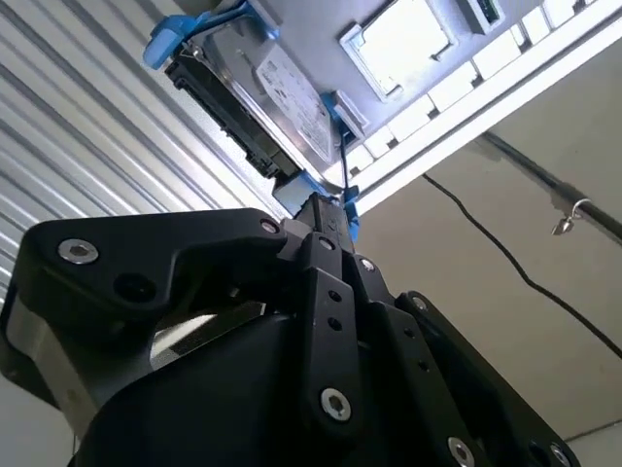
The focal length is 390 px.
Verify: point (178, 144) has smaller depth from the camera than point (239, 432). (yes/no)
no
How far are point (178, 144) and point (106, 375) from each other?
0.29 m
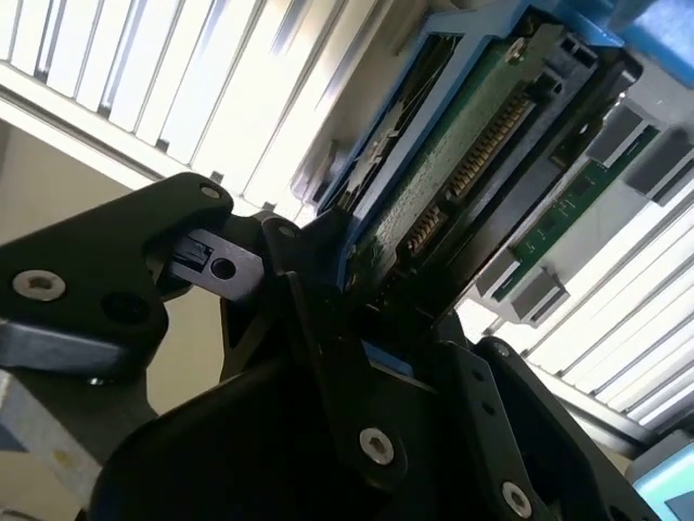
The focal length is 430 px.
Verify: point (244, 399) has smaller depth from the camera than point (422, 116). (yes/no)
yes
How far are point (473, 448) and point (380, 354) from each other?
0.04 m
